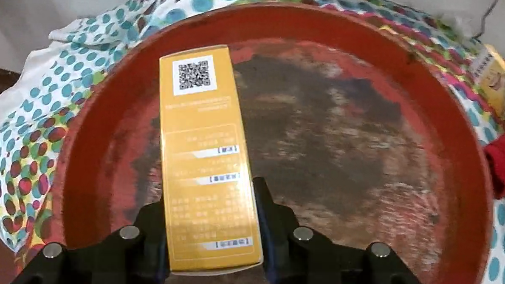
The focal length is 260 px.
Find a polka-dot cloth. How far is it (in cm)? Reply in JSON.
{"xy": [21, 143], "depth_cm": 31.2}
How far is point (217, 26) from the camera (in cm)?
23.8
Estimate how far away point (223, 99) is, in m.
0.097
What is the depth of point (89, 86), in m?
0.381
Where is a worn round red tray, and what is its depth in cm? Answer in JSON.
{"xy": [439, 117], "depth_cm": 17.7}
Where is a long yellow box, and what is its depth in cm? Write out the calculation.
Position in the image: (205, 160)
Edge pixels: (161, 165), (248, 156)
Apparent span = sqrt((248 - 161)**2 + (165 - 156)**2) = 87 px
Real span ~ 3.0 cm
Depth = focal length * real span / apparent span = 260 * 3.0 / 87 = 9.0 cm
